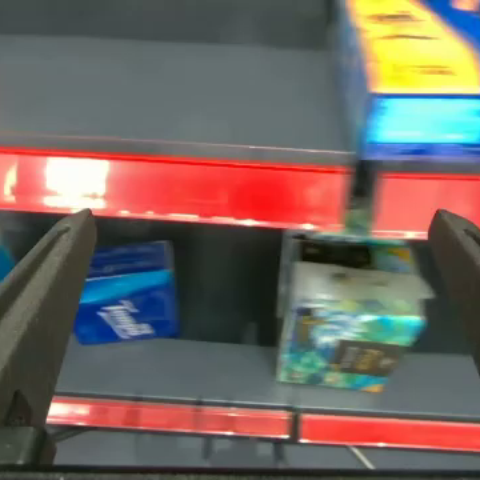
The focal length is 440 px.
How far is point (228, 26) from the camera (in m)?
0.375
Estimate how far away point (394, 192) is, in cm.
25.6
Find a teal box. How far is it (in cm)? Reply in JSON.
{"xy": [355, 320], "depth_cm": 45.2}
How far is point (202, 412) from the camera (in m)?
0.577
